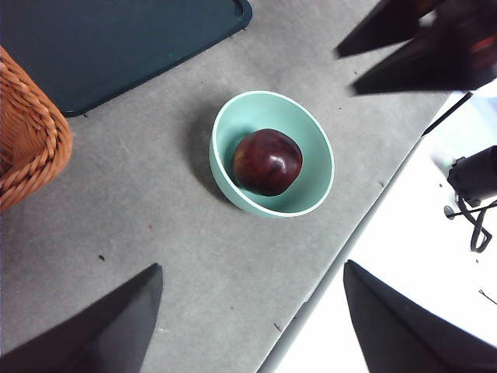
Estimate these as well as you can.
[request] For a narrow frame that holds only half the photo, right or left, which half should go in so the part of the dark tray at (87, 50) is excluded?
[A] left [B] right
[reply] B
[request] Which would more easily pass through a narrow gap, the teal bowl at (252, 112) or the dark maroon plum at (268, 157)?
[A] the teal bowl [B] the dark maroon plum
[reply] B
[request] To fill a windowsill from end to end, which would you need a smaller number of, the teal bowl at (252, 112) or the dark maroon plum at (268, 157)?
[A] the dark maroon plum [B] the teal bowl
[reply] B
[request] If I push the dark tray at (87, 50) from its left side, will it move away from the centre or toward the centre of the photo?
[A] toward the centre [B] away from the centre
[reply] A
